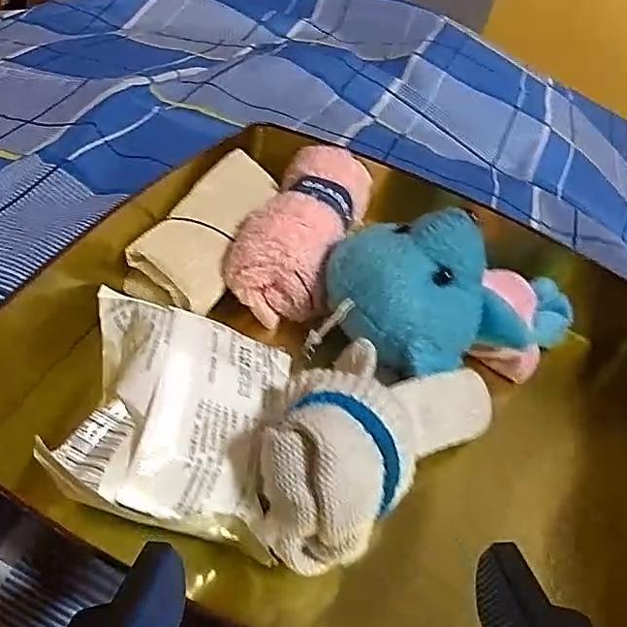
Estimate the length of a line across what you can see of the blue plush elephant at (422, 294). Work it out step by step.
Actual size ≈ 6.6 cm
Endpoints: (402, 224), (445, 370)
Size in the image = sqrt((445 - 402)^2 + (370 - 224)^2) = 152 px
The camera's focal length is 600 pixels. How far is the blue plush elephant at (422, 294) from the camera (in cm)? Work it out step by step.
Distance = focal length * actual size / size in the image = 600 * 6.6 / 152 = 26.1 cm
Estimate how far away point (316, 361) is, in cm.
26.9
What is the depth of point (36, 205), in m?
0.296
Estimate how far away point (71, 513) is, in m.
0.186
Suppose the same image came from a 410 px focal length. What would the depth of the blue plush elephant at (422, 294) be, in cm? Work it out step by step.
Distance = focal length * actual size / size in the image = 410 * 6.6 / 152 = 17.8 cm
